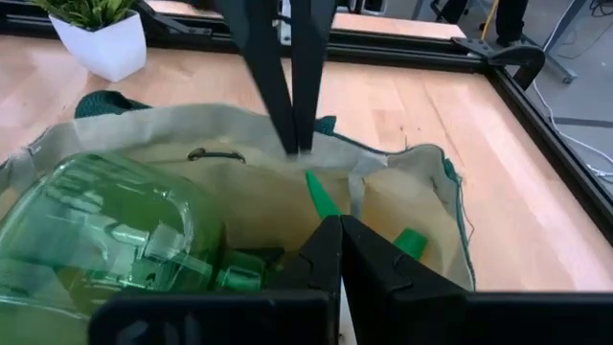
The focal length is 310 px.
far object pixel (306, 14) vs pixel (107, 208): Pixel (107, 208).
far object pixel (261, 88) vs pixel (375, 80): Pixel (375, 80).
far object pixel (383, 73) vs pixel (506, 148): Pixel (383, 73).
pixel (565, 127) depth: 192.3 cm.
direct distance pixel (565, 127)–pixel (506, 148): 207.6 cm.
